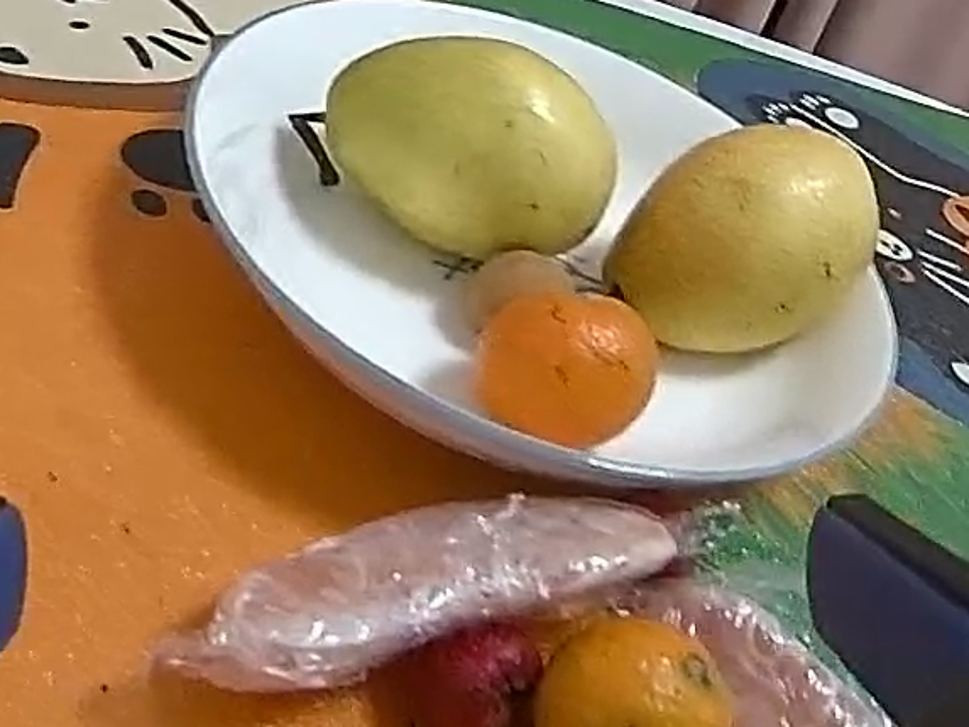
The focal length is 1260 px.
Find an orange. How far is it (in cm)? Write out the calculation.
Position in the image: (562, 367)
Edges: (477, 363), (655, 376)
Size in the image = sqrt((655 - 477)^2 + (376 - 363)^2) = 178 px
Physical size: about 4.2 cm
Distance from the camera = focal length * physical size / size in the image = 1260 * 4.2 / 178 = 29.7 cm
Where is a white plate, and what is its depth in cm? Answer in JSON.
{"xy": [777, 398], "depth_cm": 33.5}
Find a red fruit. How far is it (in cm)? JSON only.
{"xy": [467, 680], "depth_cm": 22.7}
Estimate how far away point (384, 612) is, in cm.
22.0
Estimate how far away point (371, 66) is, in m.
0.341
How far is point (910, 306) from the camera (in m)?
0.440
